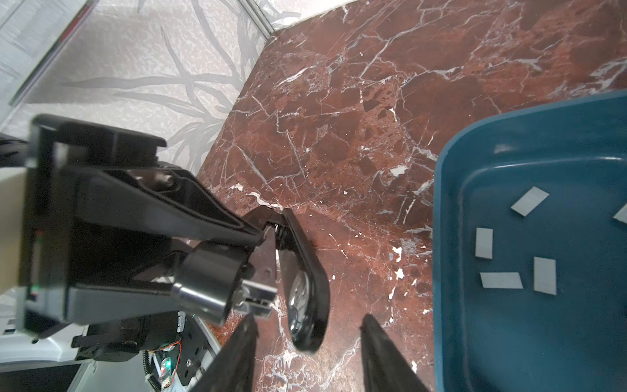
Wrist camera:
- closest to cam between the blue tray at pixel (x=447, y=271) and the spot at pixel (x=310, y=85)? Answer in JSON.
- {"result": "blue tray at pixel (x=447, y=271)"}
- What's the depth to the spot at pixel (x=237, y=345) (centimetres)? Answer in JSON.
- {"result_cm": 7.4}
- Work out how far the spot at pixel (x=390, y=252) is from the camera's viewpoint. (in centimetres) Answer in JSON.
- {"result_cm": 26.5}
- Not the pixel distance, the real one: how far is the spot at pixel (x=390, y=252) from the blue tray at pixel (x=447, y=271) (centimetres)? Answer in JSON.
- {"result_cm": 7.5}
